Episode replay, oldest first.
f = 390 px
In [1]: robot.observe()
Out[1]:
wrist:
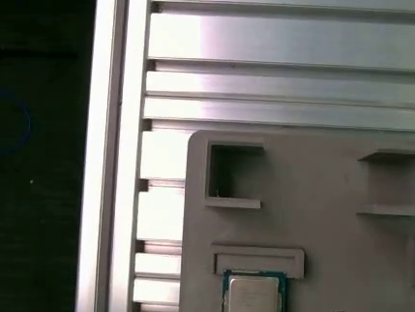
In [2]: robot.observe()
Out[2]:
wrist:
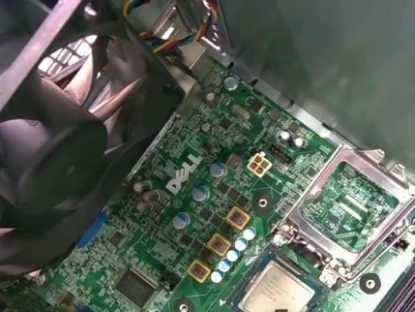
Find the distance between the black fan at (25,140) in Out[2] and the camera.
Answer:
About 112 millimeters.
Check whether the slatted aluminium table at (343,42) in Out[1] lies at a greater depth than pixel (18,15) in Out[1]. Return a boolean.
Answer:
False
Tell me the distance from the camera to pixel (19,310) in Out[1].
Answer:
About 1139 millimeters.
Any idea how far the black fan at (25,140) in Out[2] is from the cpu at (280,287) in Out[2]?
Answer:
About 148 millimeters.
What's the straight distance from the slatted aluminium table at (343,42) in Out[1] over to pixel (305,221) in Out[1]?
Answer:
About 122 millimeters.
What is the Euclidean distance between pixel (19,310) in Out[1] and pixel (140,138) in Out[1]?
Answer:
About 1112 millimeters.
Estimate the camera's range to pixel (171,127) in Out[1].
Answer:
About 263 millimeters.
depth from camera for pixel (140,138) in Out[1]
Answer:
About 263 millimeters.
